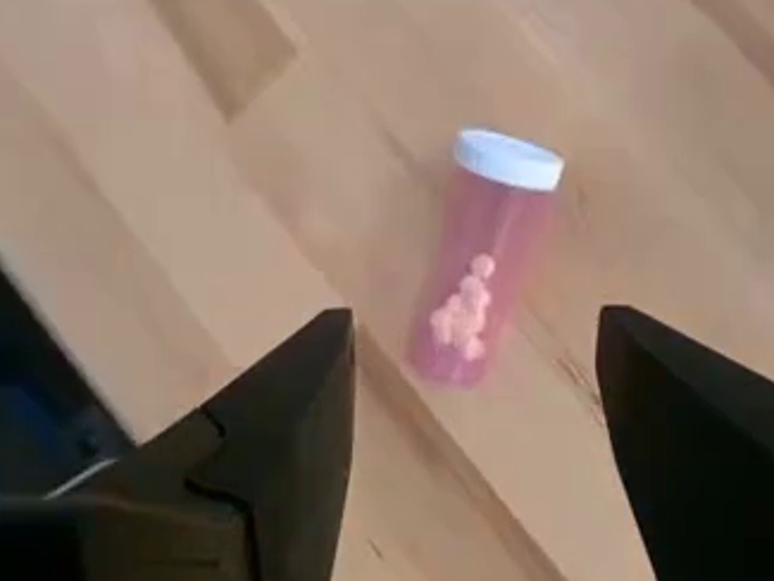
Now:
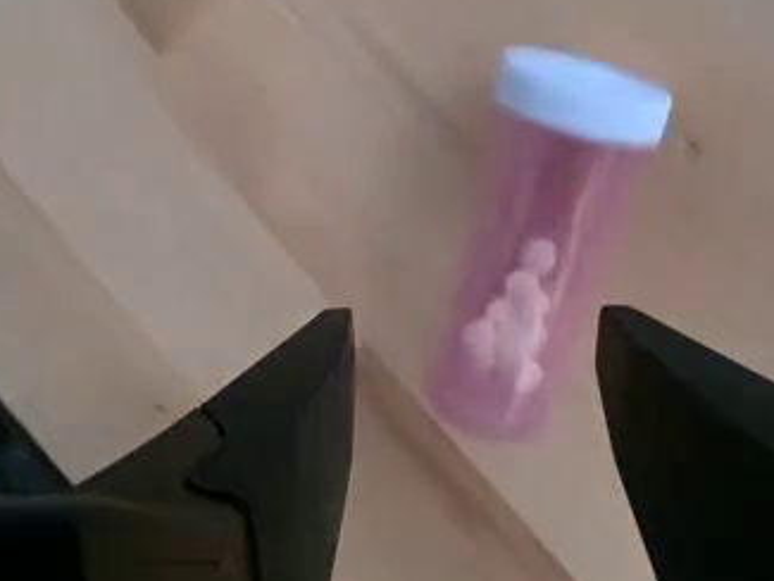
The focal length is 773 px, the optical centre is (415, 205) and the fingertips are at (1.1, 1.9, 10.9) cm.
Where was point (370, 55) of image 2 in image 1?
[373, 129]
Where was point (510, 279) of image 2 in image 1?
[463, 281]
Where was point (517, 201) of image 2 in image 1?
[468, 228]
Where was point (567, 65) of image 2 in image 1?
[500, 140]
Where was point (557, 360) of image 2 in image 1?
[492, 337]
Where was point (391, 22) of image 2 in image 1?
[388, 107]
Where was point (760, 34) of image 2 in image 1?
[622, 126]
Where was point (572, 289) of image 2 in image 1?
[501, 288]
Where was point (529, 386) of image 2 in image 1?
[472, 356]
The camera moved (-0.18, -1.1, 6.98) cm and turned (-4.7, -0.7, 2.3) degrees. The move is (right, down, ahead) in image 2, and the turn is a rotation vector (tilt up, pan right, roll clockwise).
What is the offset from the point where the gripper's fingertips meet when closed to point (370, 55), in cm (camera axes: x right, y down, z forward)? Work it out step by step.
In image 1: (373, 129)
Lens distortion: small, but the shift is too small to rely on once the turn is undone
Estimated depth ≈ 14.3 cm
Right of the camera = (x - centre x) × depth / focal length = (370 - 415) × 14.3 / 773 = -0.8 cm
Down from the camera = (y - centre y) × depth / focal length = (55 - 205) × 14.3 / 773 = -2.8 cm
From the fingertips = (right, down, depth) - fingertips = (-0.8, -2.8, 14.3) - (1.1, 1.9, 10.9) = (-1.9, -4.7, 3.4) cm
Between the fingers? no
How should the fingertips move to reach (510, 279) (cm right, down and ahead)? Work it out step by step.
In image 1: (463, 281)
Lens distortion: small
Corrected for the turn = (463, 281) rotated by (4.7, 0.7, -2.3) degrees = (474, 215)
Shift in y = 215 - 279 = -64 px
Pixels from centre = 215 - 205 = 10 px
Depth = (focal length × move down - pixels from centre × move ahead) / shift = (773 × (-1.1) - 10 × 6.98) / (-64) = (-850.3 - 69.8) / (-64) = -920.1 / (-64) = 14.4 cm
Right of the camera = (x - centre x) × depth / focal length = (510 - 415) × 14.4 / 773 = 1.8 cm
Down from the camera = (y - centre y) × depth / focal length = (279 - 205) × 14.4 / 773 = 1.4 cm
From the fingertips = (right, down, depth) - fingertips = (1.8, 1.4, 14.4) - (1.1, 1.9, 10.9) = (0.7, -0.5, 3.5) cm
Between the fingers? no
